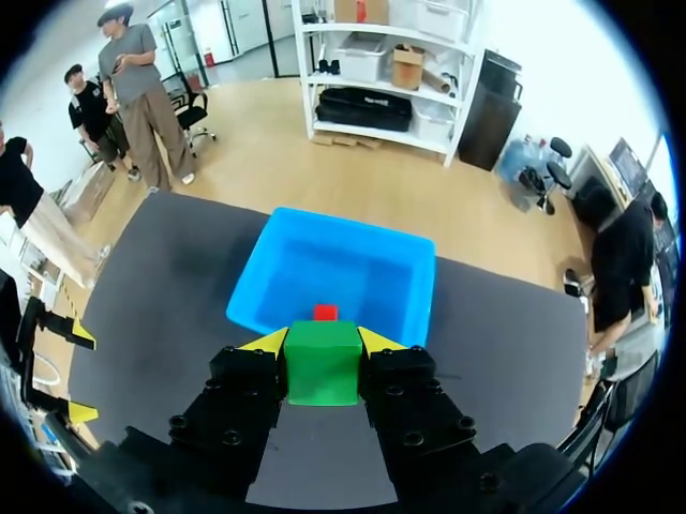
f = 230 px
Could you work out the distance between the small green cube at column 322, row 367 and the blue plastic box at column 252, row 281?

~0.213m

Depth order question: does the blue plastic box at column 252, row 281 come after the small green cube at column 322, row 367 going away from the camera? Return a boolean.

True

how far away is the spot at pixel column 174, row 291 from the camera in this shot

Approximately 0.333m.

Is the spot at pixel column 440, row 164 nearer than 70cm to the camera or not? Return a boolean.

False

